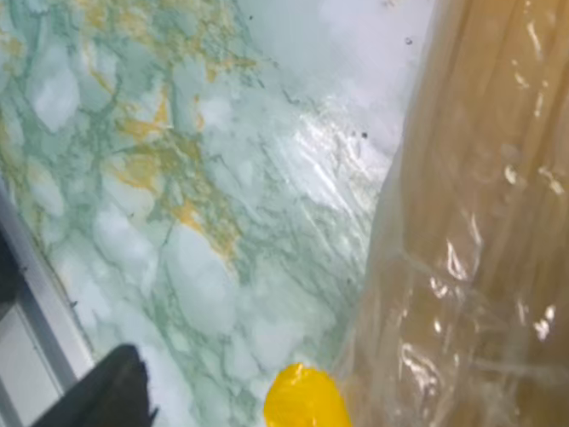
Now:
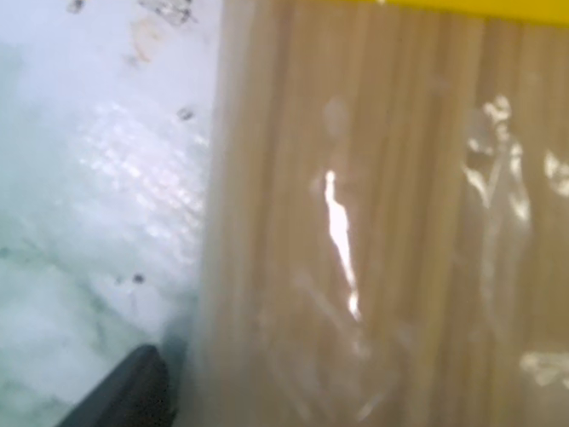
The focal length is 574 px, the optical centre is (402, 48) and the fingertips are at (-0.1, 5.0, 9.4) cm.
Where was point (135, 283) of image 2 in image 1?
[361, 137]
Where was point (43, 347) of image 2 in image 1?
[307, 162]
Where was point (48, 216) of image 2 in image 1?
[323, 85]
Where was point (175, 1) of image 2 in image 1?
out of view
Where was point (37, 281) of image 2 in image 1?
[310, 122]
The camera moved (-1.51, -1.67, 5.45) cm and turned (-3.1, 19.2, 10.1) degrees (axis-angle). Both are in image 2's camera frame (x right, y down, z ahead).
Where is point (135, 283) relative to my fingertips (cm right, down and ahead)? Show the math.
Match in image 1: (361, 137)
Lens distortion: small
With the camera's turn undone = (361, 137) rotated by (3.1, -19.2, -10.1) degrees = (173, 135)
Shift in y = 135 - 283 = -148 px
Pixels from centre = 135 - 48 = 87 px
Depth = (focal length · move down - pixels from centre · move ahead) / shift = (574 · (-1.67) - 87 · 5.45) / (-148) = (-958.58 - 474.15) / (-148) = -1432.73 / (-148) = 9.7 cm
Right of the camera ≈ -4.6 cm
Down from the camera ≈ 3.7 cm
Offset = (right, down, depth) - fingertips = (-4.6, 3.7, 9.7) - (-0.1, 5.0, 9.4) = (-4.5, -1.3, 0.3) cm
Between the fingers? maybe
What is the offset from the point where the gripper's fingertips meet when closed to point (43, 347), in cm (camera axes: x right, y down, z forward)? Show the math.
Match in image 1: (307, 162)
Lens distortion: small
With the camera's turn undone = (307, 162) rotated by (3.1, -19.2, -10.1) degrees = (115, 176)
Shift in y = 176 - 347 = -171 px
Pixels from centre = 176 - 48 = 128 px
Depth = (focal length · move down - pixels from centre · move ahead) / shift = (574 · (-1.67) - 128 · 5.45) / (-171) = (-958.58 - 697.6) / (-171) = -1656.18 / (-171) = 9.7 cm
Right of the camera ≈ -6.2 cm
Down from the camera ≈ 4.8 cm
Offset = (right, down, depth) - fingertips = (-6.2, 4.8, 9.7) - (-0.1, 5.0, 9.4) = (-6.1, -0.2, 0.3) cm
Between the fingers? no
